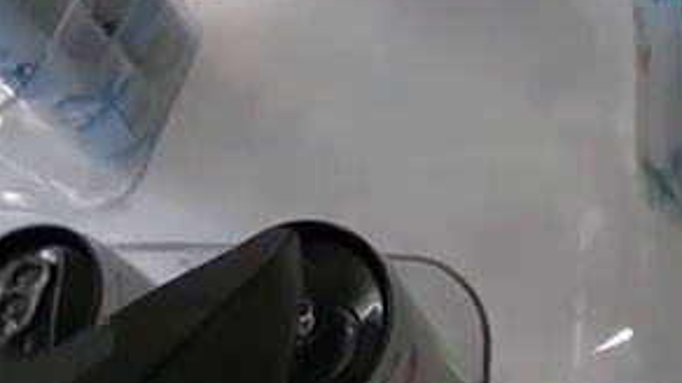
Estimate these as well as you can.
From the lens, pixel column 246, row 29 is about 49 cm away.
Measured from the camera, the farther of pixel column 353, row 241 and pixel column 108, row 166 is pixel column 108, row 166.
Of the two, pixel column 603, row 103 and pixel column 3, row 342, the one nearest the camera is pixel column 3, row 342.
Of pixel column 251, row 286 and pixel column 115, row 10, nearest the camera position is pixel column 251, row 286.
